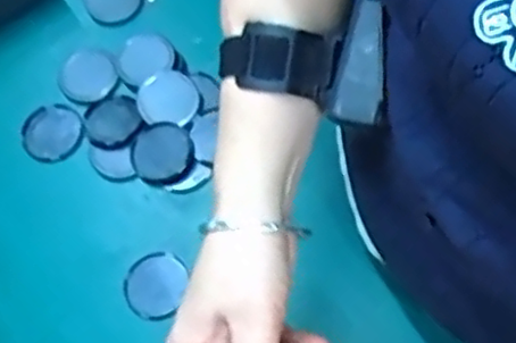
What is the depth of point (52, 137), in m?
0.598
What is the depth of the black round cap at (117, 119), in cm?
60.3
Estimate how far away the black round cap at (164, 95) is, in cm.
60.8
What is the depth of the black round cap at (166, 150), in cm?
58.9
